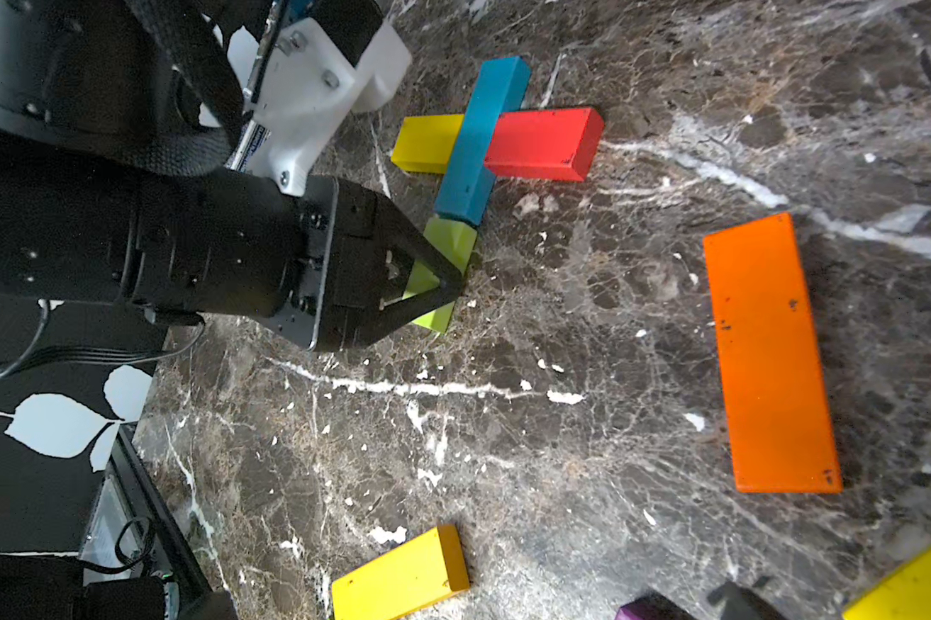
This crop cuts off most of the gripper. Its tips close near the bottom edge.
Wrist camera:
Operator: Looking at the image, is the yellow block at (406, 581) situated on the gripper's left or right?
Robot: Left.
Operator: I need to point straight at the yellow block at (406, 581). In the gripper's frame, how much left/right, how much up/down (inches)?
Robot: Left 1.3 inches, then down 4.8 inches.
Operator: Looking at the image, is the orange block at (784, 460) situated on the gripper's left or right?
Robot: Right.
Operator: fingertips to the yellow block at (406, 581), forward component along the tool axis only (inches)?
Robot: 4.1 inches.
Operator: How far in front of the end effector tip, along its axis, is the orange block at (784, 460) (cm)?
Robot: 6.0 centimeters.
